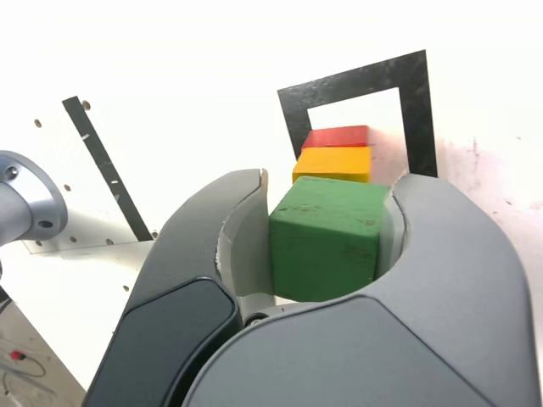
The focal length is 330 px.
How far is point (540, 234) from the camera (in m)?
0.233
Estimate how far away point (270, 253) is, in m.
0.120
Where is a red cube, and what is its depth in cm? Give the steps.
Pixel: (353, 136)
Opposite edges: (306, 138), (367, 135)
Size in the image = √((367 - 306)² + (138 - 135)²) = 61 px
Physical size ≈ 4.0 cm
Depth = focal length · physical size / size in the image = 330 · 4.0 / 61 = 21.6 cm
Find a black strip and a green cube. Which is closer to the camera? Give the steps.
Black strip: at (72, 105), depth ≈ 28.8 cm
Green cube: at (325, 224), depth ≈ 11.2 cm
Comparison: 11.2 < 28.8
Closer to the camera: green cube
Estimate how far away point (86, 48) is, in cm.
25.8
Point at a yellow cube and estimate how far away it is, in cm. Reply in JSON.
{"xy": [338, 163], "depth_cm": 18.0}
